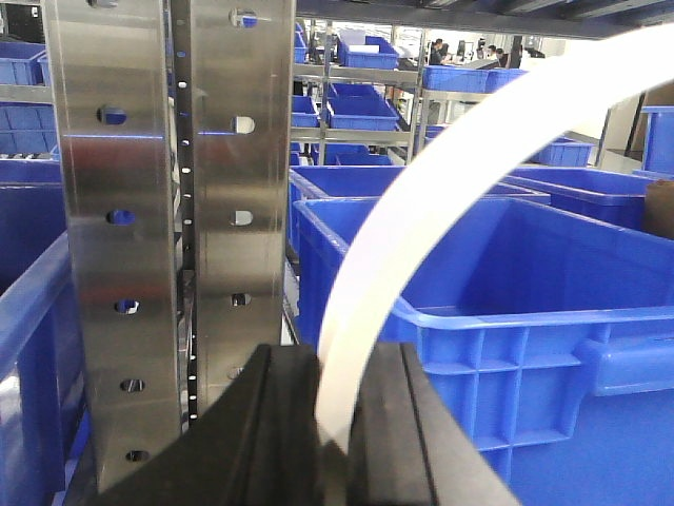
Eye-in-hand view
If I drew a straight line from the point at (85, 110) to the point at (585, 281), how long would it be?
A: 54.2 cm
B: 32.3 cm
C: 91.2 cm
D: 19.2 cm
A

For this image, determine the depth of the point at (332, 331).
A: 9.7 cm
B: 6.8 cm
A

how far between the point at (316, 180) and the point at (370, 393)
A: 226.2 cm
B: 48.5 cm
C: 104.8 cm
C

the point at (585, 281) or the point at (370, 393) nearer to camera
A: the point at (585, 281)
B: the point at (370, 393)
B

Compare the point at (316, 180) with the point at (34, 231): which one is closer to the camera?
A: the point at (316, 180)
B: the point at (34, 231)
B

